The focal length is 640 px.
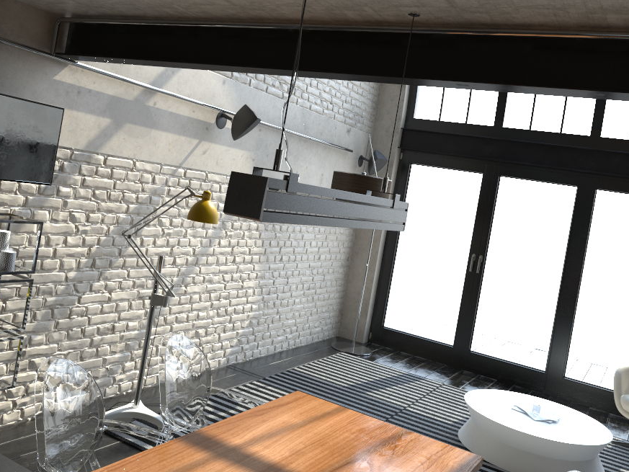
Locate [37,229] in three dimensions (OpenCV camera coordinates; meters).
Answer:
(-1.67, -0.04, 3.82)

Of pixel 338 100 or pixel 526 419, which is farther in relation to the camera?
pixel 338 100

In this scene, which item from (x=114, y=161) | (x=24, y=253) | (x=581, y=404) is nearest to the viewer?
(x=24, y=253)

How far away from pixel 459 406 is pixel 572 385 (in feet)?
5.36

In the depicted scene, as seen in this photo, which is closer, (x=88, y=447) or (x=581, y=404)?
(x=88, y=447)

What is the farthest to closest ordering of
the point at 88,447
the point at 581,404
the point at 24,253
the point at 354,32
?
the point at 581,404 → the point at 24,253 → the point at 354,32 → the point at 88,447

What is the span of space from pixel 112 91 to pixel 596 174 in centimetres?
504

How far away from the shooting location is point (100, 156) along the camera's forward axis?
4125 mm

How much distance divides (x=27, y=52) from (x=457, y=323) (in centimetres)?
546

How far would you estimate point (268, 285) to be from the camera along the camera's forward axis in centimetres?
629

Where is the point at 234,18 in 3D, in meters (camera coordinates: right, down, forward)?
(-0.38, -1.04, 2.99)

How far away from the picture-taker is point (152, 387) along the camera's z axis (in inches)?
198

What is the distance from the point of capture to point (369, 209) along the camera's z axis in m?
2.26

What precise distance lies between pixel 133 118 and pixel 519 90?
108 inches

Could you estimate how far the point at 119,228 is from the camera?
4.41 meters

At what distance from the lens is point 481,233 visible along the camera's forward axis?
7274 mm

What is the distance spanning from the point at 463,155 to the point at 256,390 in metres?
3.64

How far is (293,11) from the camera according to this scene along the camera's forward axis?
8.88ft

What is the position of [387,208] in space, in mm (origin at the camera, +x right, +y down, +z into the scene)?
(275, -105, 2418)

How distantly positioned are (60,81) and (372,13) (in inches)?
83.7

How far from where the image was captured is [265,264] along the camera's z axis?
6183mm

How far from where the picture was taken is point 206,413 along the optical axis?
4.68 m

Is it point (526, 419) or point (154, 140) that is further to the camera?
point (526, 419)
